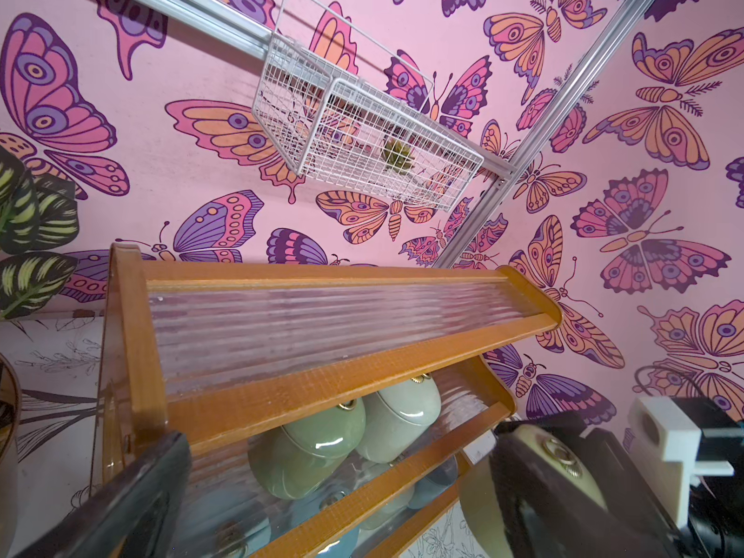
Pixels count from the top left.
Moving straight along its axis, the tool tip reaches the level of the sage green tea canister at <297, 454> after 76mm.
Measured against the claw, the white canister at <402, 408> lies right.
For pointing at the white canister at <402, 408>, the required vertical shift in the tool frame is down.
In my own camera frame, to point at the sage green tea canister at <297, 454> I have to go down.
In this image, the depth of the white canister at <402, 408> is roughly 267mm.
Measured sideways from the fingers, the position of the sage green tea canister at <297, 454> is 31mm to the left.
